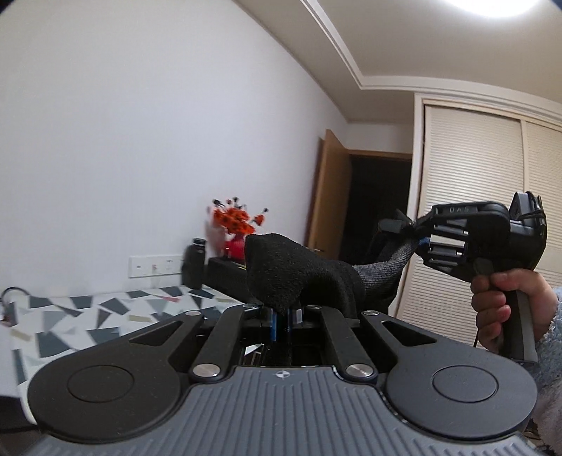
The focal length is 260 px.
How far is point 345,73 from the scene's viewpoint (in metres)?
1.844

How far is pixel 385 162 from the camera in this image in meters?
2.537

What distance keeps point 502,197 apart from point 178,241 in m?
2.202

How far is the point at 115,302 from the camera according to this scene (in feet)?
2.614

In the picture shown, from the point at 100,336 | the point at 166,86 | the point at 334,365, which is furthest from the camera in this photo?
the point at 166,86

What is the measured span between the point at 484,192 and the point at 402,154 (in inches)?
39.03

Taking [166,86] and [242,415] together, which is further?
[166,86]

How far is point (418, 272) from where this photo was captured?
1.775 meters

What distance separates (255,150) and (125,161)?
83.6 cm

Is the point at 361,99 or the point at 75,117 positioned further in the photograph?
the point at 361,99

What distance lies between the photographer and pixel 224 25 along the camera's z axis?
1115mm

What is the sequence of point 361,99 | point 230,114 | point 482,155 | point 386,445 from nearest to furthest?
point 386,445, point 230,114, point 482,155, point 361,99

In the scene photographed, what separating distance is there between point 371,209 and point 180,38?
7.587ft

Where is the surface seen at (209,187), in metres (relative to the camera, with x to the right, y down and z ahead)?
(-0.376, -0.232, 1.285)

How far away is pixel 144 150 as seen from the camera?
36.93 inches

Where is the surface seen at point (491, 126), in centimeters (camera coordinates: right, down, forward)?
(168.1, -86.9, 149.4)

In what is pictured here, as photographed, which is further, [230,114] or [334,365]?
[230,114]

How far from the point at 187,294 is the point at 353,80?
2.069 metres

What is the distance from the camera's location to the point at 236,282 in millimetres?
1206

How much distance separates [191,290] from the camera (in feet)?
3.672

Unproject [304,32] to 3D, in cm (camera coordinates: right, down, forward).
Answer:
(13.8, -138.3, 141.5)

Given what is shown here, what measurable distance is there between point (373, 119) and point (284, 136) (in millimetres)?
1414

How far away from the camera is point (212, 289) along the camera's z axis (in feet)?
3.969
